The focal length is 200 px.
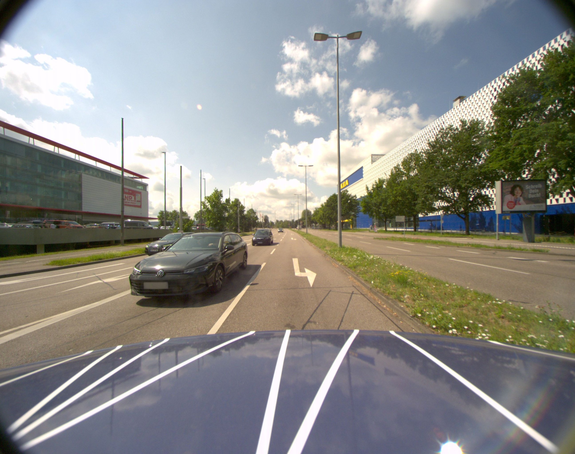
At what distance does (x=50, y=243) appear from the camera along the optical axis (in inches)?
650

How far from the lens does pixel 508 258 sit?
10795 mm

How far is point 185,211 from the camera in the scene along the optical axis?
30598 mm

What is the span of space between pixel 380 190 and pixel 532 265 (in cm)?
4782

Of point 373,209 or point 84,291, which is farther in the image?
point 373,209

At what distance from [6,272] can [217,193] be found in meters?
38.2

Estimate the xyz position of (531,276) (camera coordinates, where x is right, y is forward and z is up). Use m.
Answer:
(7.95, 6.61, -1.56)

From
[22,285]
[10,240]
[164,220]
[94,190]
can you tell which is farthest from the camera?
[94,190]

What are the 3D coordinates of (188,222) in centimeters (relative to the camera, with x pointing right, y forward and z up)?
(-1512, 3062, 109)

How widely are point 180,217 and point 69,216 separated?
2965 inches

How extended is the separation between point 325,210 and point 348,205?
8694 millimetres

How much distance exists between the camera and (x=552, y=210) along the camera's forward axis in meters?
30.1

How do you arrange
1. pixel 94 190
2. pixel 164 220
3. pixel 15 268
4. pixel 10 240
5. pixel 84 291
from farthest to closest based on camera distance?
pixel 94 190 → pixel 164 220 → pixel 10 240 → pixel 15 268 → pixel 84 291

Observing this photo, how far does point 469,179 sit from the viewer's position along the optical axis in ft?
85.3

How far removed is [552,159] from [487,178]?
13371mm

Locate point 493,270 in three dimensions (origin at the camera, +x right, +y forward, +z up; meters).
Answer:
(7.82, 7.69, -1.57)

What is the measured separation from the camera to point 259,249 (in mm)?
15944

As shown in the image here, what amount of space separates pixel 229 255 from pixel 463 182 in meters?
32.6

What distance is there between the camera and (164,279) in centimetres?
409

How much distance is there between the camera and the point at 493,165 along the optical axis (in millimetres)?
24171

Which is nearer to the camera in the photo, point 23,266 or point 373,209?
point 23,266

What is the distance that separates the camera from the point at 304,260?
10.4 meters

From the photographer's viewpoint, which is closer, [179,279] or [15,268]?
[179,279]
